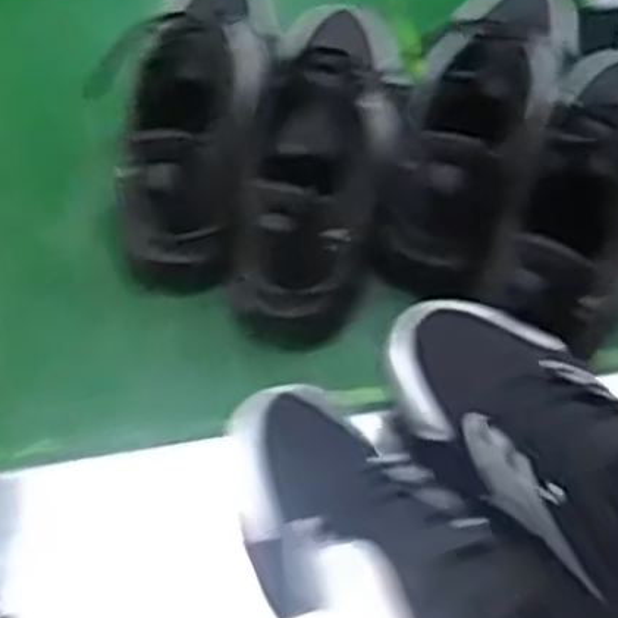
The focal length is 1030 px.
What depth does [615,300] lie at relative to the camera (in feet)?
1.991

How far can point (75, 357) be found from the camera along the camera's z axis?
2.127 feet

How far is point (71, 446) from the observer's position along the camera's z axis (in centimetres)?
60.5

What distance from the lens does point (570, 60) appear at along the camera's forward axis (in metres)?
0.728

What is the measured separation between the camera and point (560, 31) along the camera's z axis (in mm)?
742

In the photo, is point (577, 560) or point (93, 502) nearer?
point (577, 560)

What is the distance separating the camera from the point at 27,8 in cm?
83.5

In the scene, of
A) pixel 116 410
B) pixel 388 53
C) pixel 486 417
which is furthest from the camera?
pixel 388 53

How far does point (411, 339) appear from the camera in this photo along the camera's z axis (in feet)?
1.787

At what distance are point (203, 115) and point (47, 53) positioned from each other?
0.252 metres

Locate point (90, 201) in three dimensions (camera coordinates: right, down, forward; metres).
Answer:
(-0.152, -0.075, 0.712)

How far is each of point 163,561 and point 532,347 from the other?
0.222 metres

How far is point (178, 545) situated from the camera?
0.544 m

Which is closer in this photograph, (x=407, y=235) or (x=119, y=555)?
(x=119, y=555)

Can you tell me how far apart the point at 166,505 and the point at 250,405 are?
73 millimetres

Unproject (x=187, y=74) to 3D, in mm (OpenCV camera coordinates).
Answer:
(-74, -143, 626)

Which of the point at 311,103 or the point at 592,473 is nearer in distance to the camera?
the point at 592,473

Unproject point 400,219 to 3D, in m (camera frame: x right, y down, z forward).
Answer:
(0.055, -0.055, 0.639)

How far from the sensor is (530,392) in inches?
19.80

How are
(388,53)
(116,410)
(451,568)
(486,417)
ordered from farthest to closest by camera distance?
1. (388,53)
2. (116,410)
3. (486,417)
4. (451,568)

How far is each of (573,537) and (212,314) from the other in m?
0.288

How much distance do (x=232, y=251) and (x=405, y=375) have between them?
15.1cm

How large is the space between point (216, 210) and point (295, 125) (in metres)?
0.075
